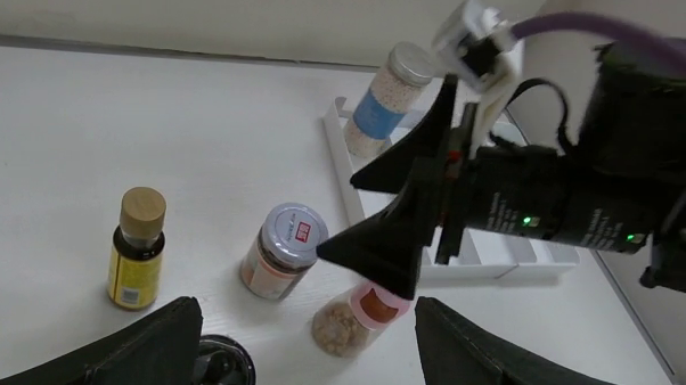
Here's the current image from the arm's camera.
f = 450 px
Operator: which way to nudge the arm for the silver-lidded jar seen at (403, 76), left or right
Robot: right
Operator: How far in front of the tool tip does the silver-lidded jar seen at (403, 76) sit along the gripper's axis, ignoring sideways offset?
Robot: about 15.6 in
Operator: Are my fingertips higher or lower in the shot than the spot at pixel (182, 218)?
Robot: lower
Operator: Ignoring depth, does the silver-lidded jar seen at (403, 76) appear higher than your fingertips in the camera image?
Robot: yes
